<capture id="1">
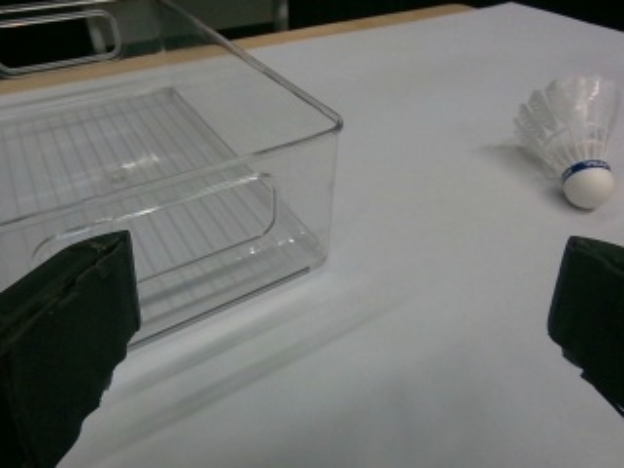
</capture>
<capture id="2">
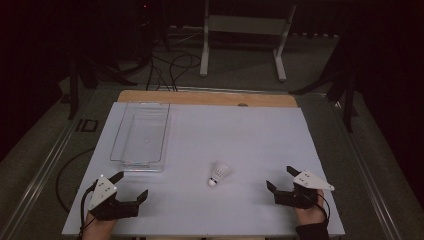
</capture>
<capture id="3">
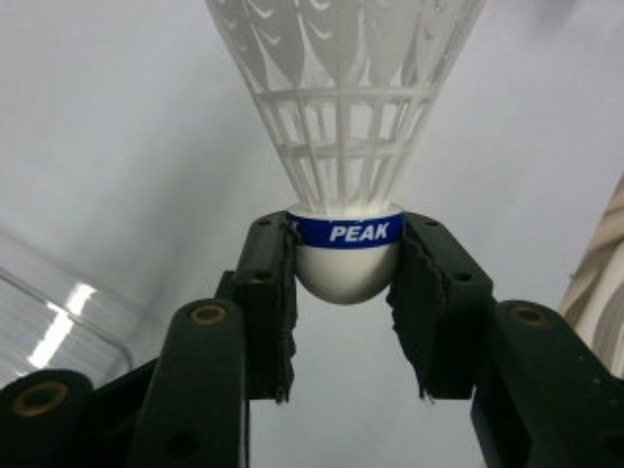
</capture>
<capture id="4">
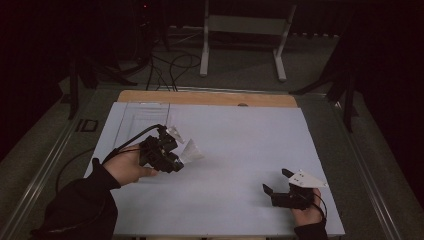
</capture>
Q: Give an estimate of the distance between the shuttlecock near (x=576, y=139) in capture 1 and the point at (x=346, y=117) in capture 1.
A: 15.9 cm
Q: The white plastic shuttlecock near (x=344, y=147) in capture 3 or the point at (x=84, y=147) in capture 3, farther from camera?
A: the point at (x=84, y=147) in capture 3
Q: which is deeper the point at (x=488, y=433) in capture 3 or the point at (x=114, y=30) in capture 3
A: the point at (x=114, y=30) in capture 3
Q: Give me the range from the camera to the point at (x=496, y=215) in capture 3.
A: 26.6 cm
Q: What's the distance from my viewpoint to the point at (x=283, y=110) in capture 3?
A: 8.2 cm
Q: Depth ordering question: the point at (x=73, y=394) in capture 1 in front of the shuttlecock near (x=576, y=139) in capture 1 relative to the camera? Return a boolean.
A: true
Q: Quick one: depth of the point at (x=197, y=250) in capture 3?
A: 25.0 cm
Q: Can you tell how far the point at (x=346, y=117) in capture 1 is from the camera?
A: 33.8 cm
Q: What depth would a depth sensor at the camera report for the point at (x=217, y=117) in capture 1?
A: 29.8 cm
